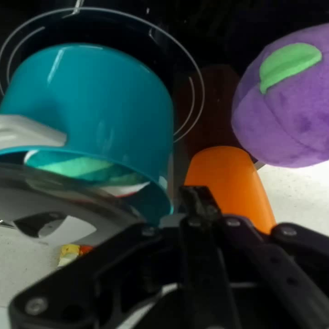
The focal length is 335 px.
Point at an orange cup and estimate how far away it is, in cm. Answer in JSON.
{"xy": [226, 187], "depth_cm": 23.5}
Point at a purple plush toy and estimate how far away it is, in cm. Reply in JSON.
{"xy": [326, 96], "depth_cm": 13.8}
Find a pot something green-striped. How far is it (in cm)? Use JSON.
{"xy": [86, 169], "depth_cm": 15.3}
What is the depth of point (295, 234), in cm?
11.7
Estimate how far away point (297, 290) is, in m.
0.084
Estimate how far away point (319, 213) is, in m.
0.363
